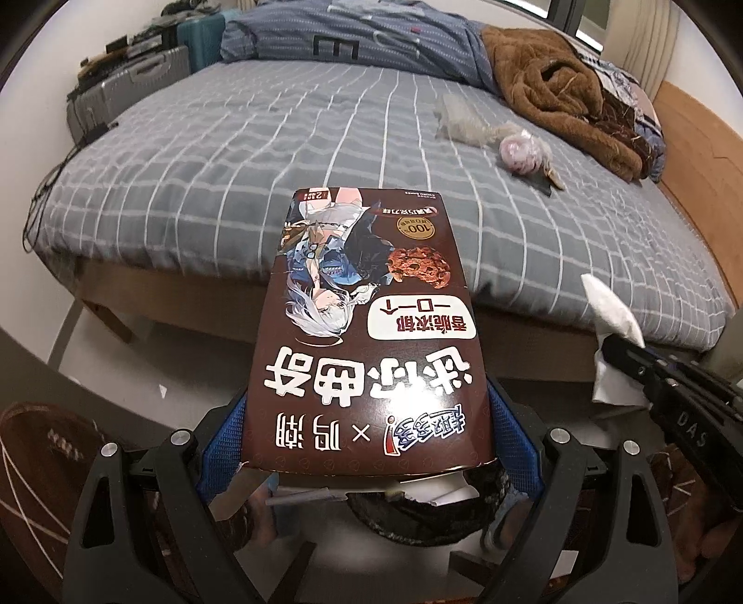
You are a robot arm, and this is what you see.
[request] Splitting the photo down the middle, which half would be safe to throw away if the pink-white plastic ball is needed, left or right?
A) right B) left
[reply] B
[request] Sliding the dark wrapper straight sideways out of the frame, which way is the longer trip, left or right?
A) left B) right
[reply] A
